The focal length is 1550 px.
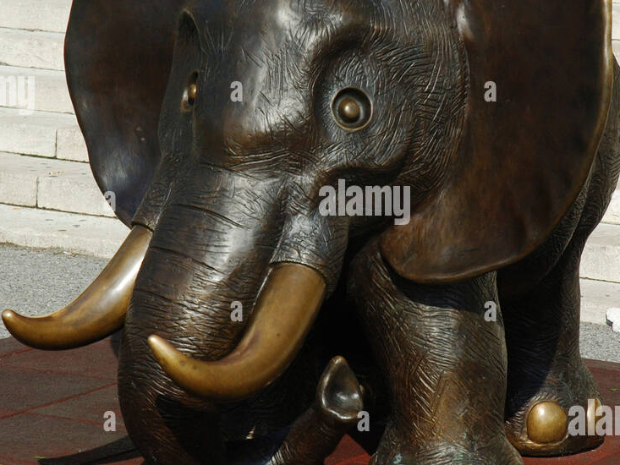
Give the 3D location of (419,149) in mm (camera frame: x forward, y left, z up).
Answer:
(3965, -282, 214)

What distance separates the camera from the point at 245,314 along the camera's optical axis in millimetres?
3702

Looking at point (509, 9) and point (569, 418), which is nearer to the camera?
point (509, 9)

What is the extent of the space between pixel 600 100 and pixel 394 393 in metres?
0.95

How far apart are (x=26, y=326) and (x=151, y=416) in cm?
38

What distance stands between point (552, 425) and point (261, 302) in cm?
141

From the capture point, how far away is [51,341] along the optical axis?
3846 mm

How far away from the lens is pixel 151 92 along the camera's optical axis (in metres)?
4.60

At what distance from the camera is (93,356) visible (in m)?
5.78

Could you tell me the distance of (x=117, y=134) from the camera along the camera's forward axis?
183 inches

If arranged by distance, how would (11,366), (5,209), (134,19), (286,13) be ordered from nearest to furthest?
1. (286,13)
2. (134,19)
3. (11,366)
4. (5,209)

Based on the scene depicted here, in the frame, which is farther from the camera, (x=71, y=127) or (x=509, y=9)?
(x=71, y=127)

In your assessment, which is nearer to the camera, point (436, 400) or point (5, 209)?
point (436, 400)

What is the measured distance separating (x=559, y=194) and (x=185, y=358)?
1.12m

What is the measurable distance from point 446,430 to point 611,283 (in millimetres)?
3134

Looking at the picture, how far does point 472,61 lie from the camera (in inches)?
160

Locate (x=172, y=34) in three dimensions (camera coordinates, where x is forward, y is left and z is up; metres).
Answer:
(4.54, 0.40, 0.58)

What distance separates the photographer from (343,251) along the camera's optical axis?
3880 millimetres

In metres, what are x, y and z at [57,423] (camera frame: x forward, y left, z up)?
(4.98, 0.81, -0.61)

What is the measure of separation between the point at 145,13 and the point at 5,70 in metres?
5.48

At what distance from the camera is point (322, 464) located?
14.5 ft

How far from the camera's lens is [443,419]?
13.2 ft

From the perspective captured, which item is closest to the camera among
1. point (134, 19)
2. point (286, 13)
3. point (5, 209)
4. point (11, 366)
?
point (286, 13)
